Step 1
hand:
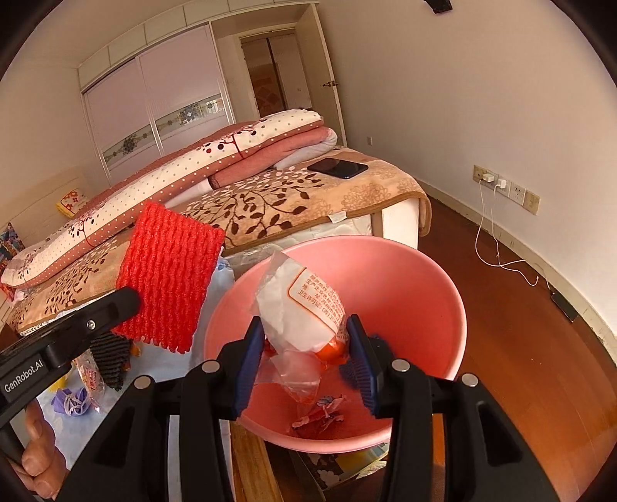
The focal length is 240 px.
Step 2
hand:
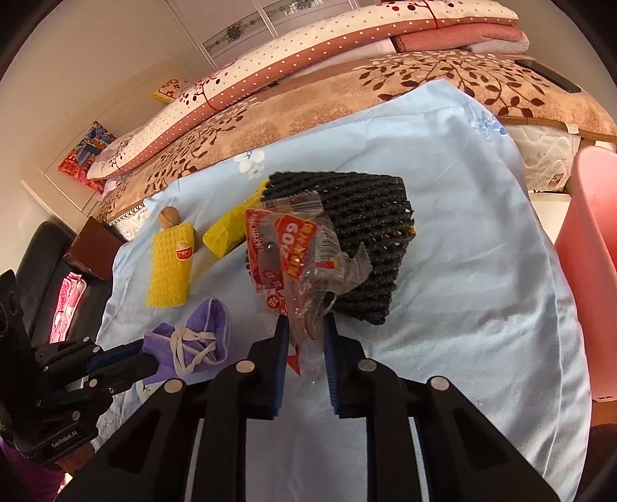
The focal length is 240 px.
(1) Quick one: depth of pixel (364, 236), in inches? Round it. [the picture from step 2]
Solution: Somewhere near 5 inches.
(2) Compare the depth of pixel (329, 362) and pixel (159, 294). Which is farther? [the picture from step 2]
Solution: Pixel (159, 294), by depth.
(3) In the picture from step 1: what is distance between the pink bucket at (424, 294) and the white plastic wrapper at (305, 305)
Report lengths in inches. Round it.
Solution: It comes to 6 inches.
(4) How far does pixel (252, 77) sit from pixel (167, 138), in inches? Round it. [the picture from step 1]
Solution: approx 62 inches
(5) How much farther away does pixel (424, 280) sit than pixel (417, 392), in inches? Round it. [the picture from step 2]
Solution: Something like 2 inches.
